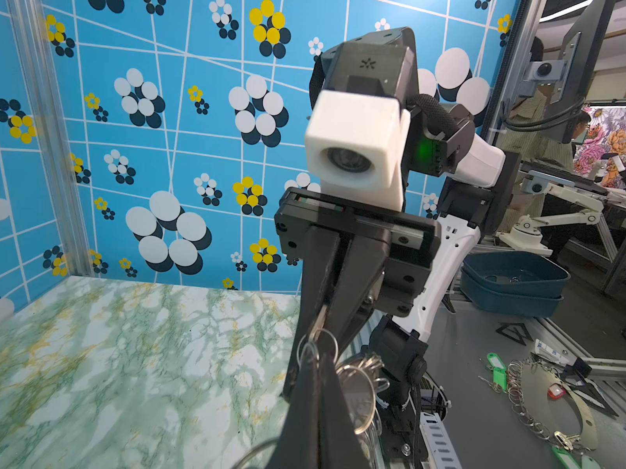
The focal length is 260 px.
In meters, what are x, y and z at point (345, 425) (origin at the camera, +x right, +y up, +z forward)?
(0.008, -0.043, 0.066)

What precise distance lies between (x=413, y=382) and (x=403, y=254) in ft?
1.136

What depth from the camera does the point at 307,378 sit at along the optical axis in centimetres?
8.1

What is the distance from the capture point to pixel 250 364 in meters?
0.522

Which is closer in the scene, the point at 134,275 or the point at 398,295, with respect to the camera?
the point at 398,295

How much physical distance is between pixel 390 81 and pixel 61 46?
30.73 inches

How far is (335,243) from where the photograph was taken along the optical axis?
0.144 m

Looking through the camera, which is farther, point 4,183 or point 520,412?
point 4,183

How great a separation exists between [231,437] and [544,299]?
820 millimetres

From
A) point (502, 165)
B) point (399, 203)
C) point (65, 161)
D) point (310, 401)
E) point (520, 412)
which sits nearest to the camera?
point (310, 401)

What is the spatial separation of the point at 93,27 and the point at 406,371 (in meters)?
0.859

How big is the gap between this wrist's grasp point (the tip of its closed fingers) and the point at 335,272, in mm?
56

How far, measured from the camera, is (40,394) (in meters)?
0.433

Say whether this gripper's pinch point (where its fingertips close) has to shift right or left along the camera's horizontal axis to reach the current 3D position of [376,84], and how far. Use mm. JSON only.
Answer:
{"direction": "right", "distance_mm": 21}

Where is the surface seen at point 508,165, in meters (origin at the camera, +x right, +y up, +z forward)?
(0.285, 0.095, 0.374)

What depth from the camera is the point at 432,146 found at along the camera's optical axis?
0.229 metres

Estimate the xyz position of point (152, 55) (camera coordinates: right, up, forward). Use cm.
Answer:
(-34.7, 36.2, 54.7)

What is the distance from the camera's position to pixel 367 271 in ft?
0.447

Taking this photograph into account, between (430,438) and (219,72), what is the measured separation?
2.515 feet

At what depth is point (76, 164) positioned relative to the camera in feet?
2.079

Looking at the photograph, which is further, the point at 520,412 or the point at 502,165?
the point at 520,412

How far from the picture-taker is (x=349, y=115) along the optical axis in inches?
3.39

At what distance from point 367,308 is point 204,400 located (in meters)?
0.424

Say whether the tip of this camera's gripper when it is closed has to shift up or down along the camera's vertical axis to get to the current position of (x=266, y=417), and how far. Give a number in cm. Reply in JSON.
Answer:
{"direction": "down", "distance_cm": 22.9}

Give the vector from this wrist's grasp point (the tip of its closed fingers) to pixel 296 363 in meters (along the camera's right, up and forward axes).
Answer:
(-0.007, -0.009, 0.025)

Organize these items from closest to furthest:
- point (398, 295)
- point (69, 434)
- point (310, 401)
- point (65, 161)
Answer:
point (310, 401) < point (398, 295) < point (69, 434) < point (65, 161)

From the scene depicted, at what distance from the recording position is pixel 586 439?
0.460 m
